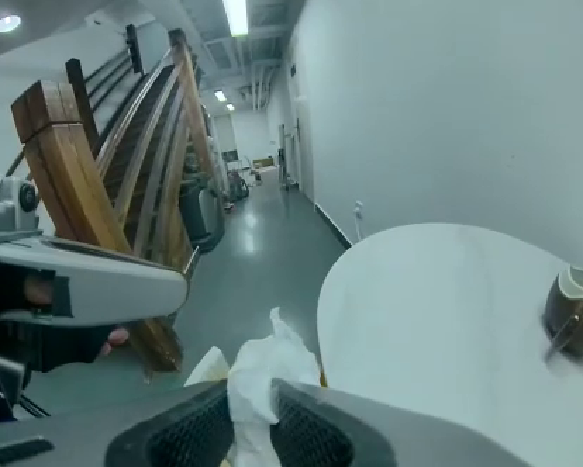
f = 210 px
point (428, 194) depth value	82 cm.
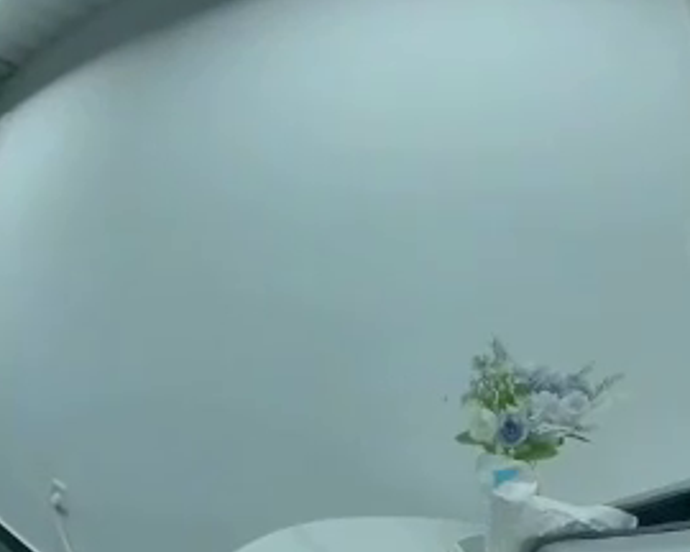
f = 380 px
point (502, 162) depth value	78 cm.
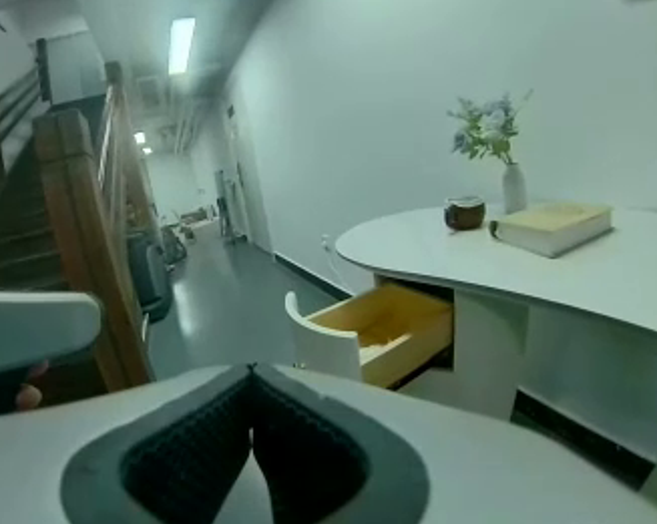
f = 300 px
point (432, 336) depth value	64 cm.
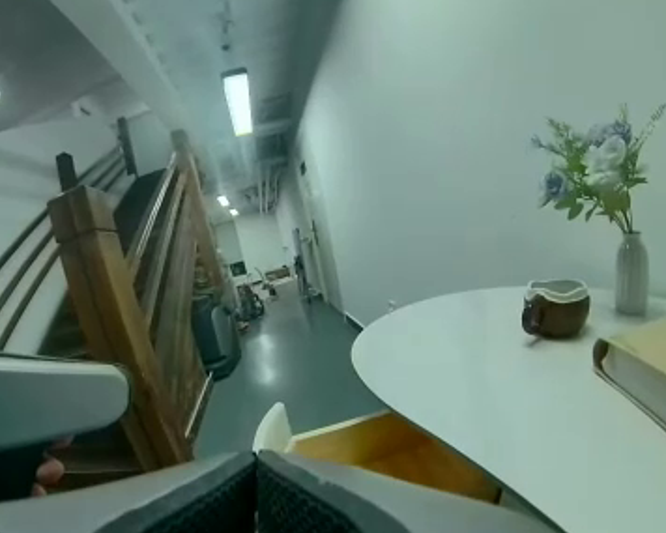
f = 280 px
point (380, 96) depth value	135 cm.
